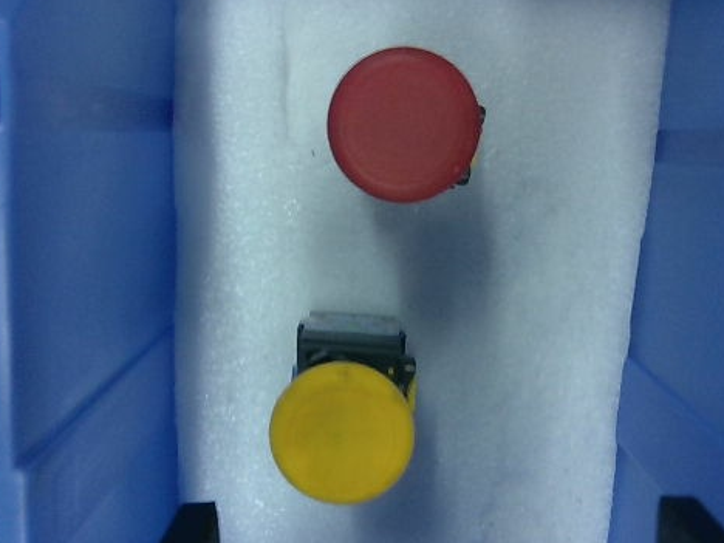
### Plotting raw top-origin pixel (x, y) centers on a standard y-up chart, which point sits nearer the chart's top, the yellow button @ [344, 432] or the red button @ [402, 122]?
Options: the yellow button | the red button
the yellow button

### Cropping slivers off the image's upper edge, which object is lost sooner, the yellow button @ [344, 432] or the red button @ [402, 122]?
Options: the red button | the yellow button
the red button

